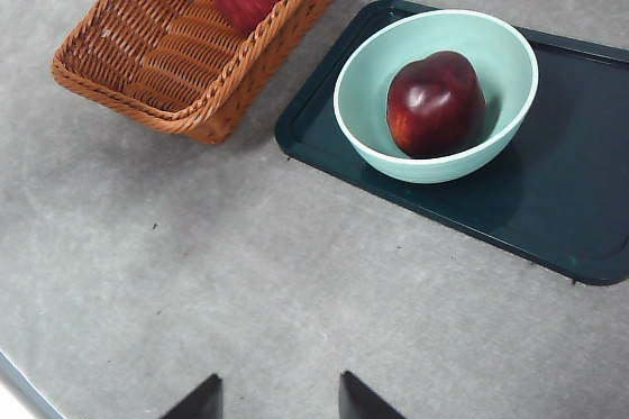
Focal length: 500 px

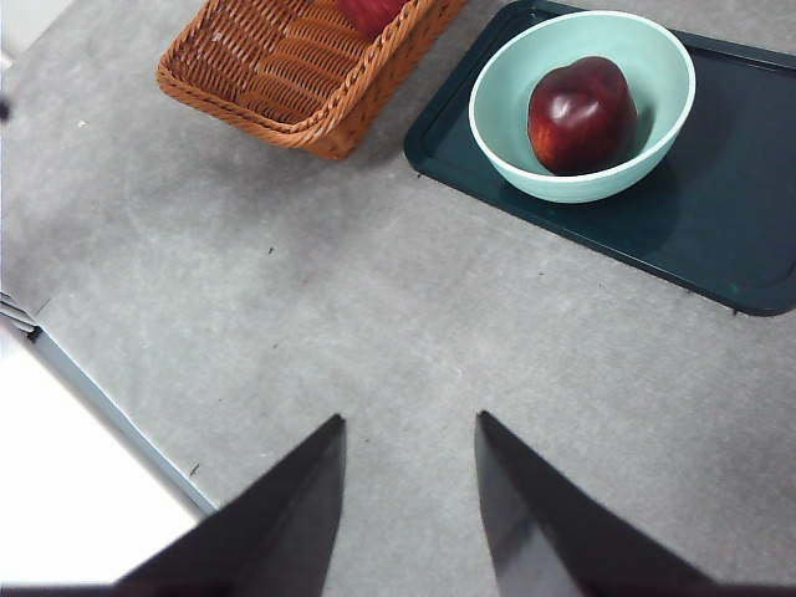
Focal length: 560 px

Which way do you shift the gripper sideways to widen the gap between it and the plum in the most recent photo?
Left
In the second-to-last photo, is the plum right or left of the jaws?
Right
